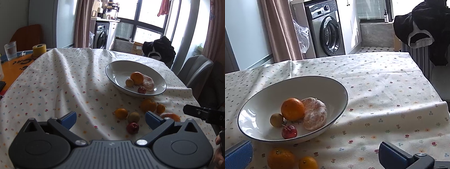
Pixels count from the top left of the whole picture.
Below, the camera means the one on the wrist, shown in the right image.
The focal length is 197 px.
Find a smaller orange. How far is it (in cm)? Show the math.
Location: (308, 165)
Opposite edges: (298, 165), (318, 165)
Size in the image = 318 - 298 = 20 px
Real size ≈ 2.6 cm
Depth = focal length * real size / size in the image = 197 * 2.6 / 20 = 25.6 cm
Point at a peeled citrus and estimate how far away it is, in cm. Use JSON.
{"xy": [314, 113], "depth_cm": 33.8}
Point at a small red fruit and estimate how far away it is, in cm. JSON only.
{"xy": [289, 131], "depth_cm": 30.7}
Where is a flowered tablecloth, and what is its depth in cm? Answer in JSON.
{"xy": [375, 89], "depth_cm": 40.5}
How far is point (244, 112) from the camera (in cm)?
36.8
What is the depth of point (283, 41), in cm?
138.8
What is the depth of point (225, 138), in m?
0.354
